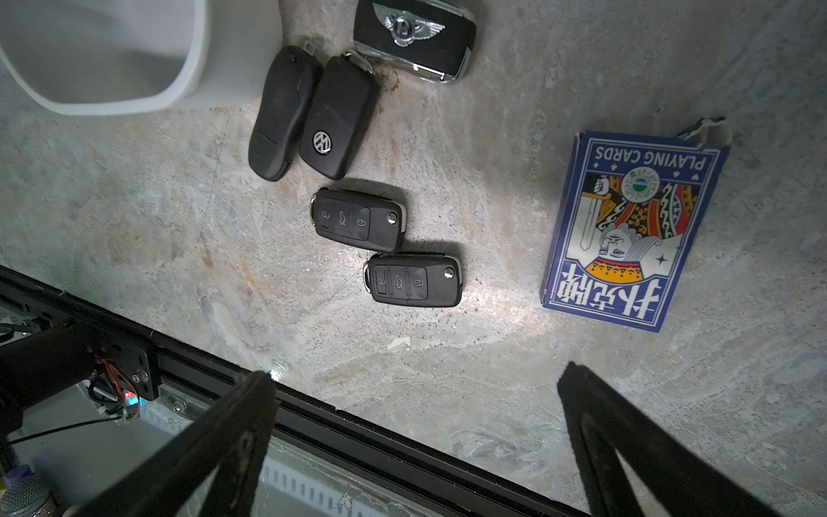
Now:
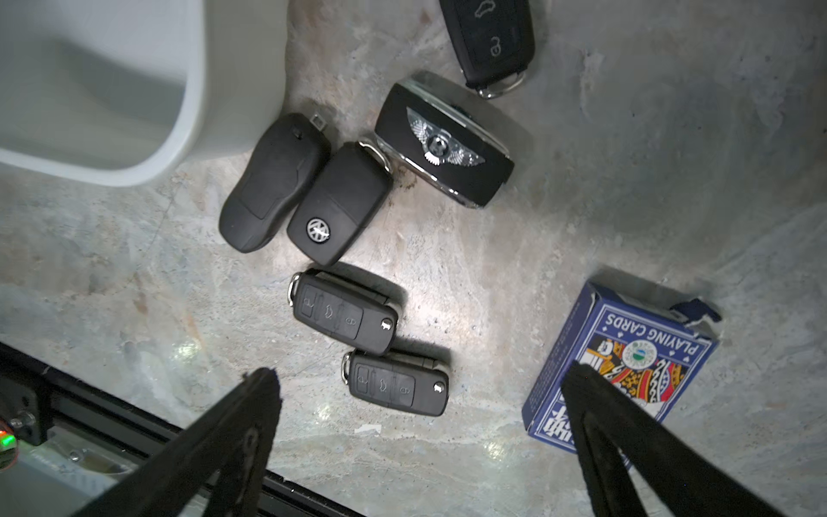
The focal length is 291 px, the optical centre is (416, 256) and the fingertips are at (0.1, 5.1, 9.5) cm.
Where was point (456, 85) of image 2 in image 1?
out of view
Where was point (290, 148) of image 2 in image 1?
[289, 73]
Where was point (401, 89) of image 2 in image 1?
out of view
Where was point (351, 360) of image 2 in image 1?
[369, 265]
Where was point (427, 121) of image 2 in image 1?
[389, 8]
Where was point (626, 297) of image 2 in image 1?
[619, 132]
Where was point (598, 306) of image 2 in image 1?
[584, 142]
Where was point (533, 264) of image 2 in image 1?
[519, 131]
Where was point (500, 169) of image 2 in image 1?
[461, 31]
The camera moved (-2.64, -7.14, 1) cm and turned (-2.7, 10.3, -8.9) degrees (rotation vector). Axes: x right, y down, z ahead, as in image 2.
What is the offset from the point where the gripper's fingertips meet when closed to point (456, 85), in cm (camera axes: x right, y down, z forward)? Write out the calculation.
In image 1: out of view, so can't triangulate
Depth by eye ≈ 14.7 cm
Right of the camera ≈ 2.0 cm
Down from the camera ≈ -8.0 cm
From the fingertips = (right, down, depth) - fingertips = (2.0, -8.0, 14.7) - (0.1, 5.1, 9.5) = (1.9, -13.1, 5.2) cm
If I closed now, would that point be between the fingertips? no
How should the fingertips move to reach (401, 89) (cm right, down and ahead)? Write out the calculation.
In image 1: out of view, so can't triangulate
Depth by eye ≈ 13.7 cm
Right of the camera ≈ -0.7 cm
Down from the camera ≈ -7.3 cm
From the fingertips = (right, down, depth) - fingertips = (-0.7, -7.3, 13.7) - (0.1, 5.1, 9.5) = (-0.8, -12.4, 4.2) cm
If I closed now, would that point be between the fingertips? no
